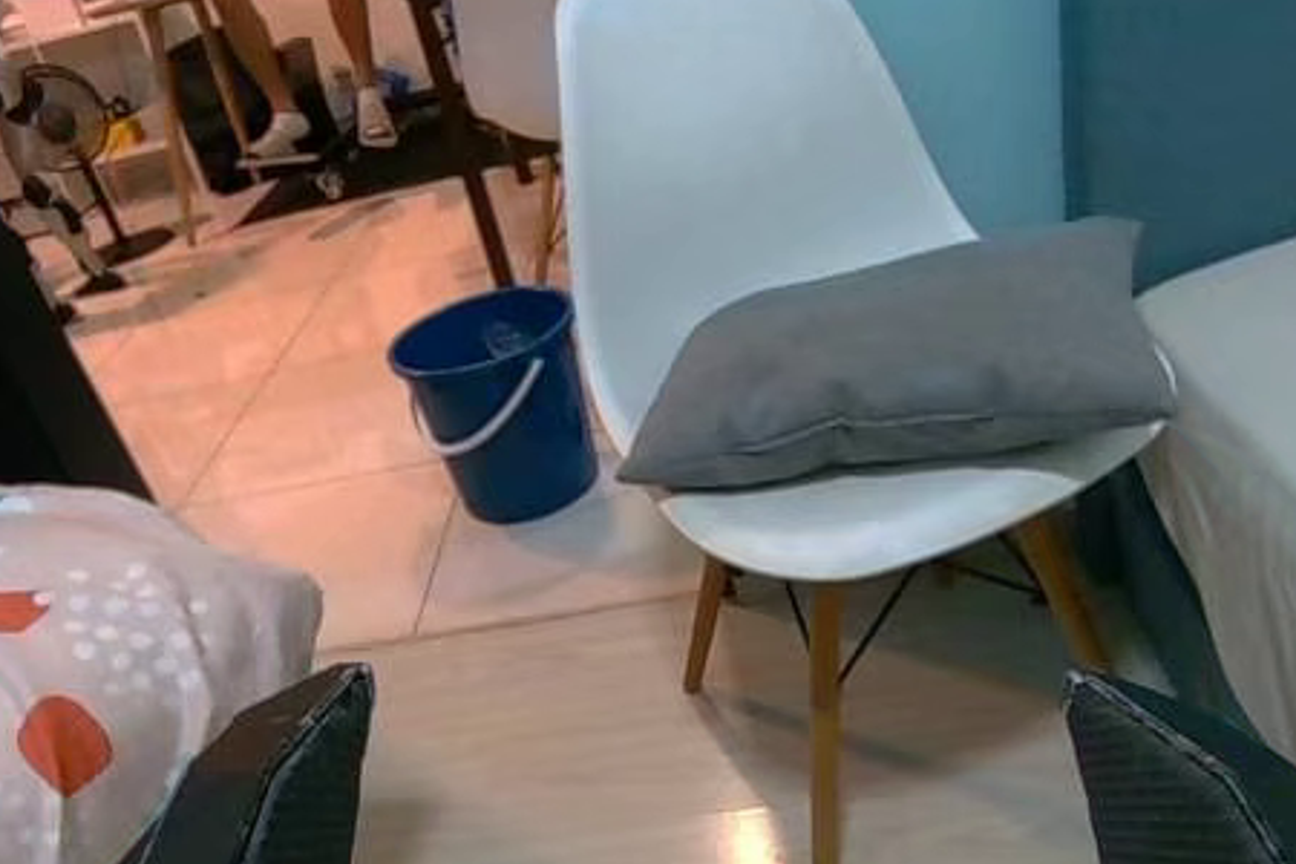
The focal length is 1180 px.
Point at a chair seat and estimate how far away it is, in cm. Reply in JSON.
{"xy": [876, 522], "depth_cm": 84.6}
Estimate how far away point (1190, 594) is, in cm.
106.9
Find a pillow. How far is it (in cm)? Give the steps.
Pixel: (980, 349)
Edge pixels: (647, 417), (1137, 316)
Apparent span = sqrt((1137 - 647)^2 + (417 - 316)^2) = 500 px
Physical span: about 36.2 cm
Distance from the camera = focal length * physical span / apparent span = 1180 * 36.2 / 500 = 85.4 cm
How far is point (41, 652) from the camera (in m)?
0.741
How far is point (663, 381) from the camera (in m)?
0.968
